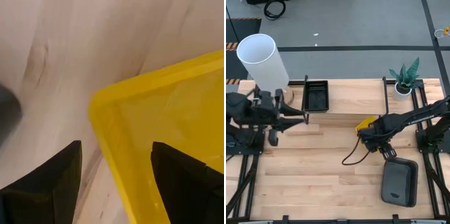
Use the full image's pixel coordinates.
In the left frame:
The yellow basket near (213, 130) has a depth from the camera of 191 millimeters.
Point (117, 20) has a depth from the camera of 160 millimeters.
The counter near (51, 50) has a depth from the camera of 166 millimeters.
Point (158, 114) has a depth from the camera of 186 millimeters.
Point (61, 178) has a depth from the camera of 64 millimeters.
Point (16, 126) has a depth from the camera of 186 millimeters.
